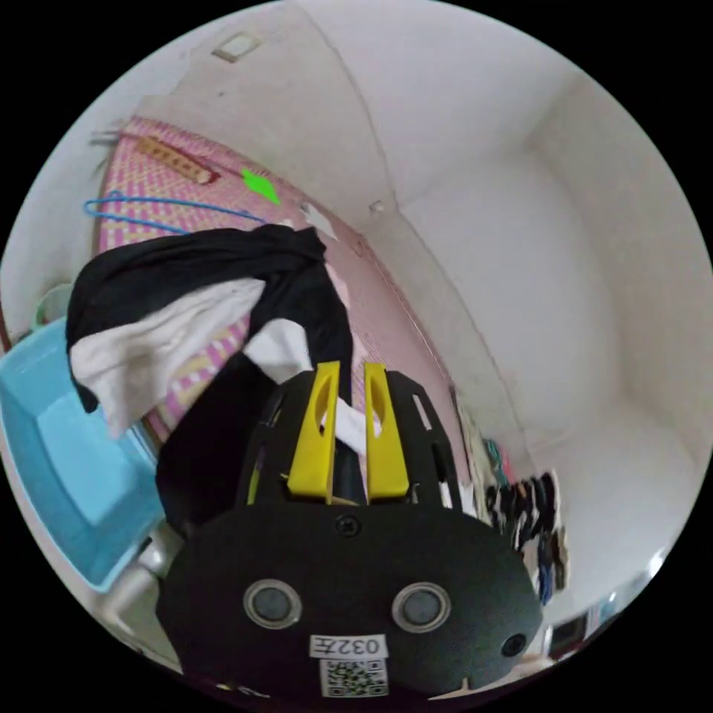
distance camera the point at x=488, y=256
5.4 feet or so.
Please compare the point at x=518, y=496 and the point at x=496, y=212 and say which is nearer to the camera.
The point at x=518, y=496 is closer to the camera.
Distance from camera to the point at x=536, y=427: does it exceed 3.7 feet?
yes
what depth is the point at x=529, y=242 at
It's about 4.7 feet away.
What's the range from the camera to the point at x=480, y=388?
7.3 feet, roughly.
